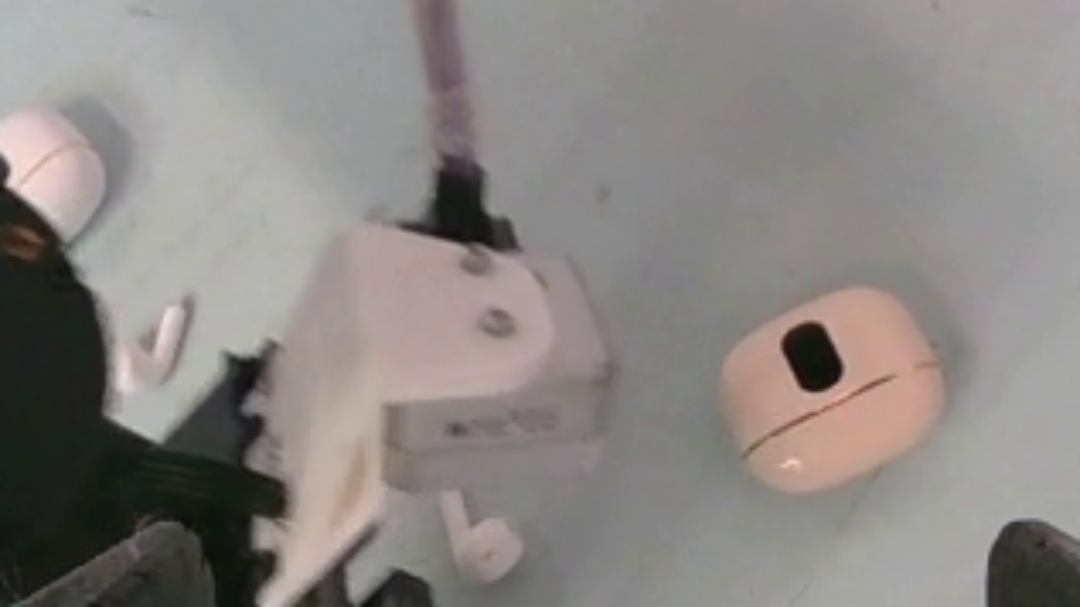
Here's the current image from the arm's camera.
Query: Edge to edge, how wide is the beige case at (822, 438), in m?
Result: 0.054 m.
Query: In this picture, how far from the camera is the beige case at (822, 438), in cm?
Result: 36.2 cm.
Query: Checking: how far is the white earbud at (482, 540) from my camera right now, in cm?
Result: 39.5 cm.
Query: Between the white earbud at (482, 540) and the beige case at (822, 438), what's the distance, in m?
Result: 0.097 m.
